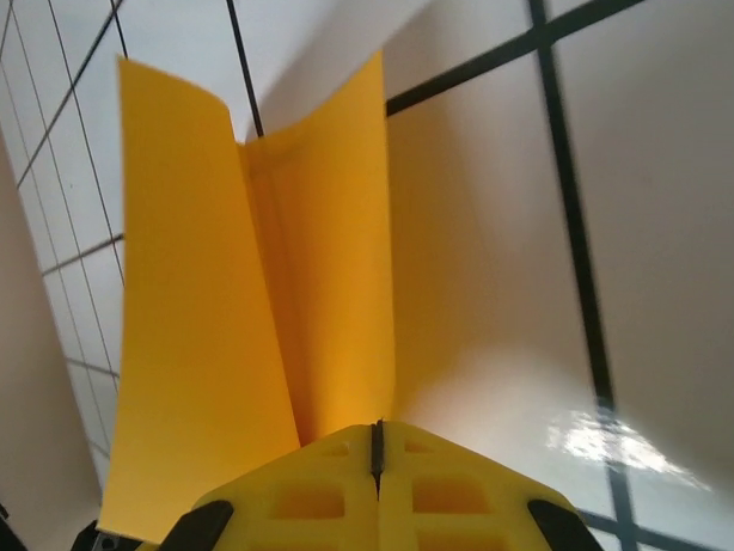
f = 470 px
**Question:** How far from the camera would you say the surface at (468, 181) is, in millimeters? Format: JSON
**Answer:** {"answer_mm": 106}

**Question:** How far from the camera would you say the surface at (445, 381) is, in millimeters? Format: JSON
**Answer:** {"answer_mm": 124}

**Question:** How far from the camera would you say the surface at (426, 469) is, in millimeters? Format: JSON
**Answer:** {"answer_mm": 71}

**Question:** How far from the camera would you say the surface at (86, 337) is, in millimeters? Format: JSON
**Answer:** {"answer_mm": 438}

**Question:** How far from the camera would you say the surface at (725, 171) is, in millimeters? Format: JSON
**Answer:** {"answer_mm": 72}

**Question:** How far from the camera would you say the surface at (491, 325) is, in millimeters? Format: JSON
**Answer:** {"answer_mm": 110}

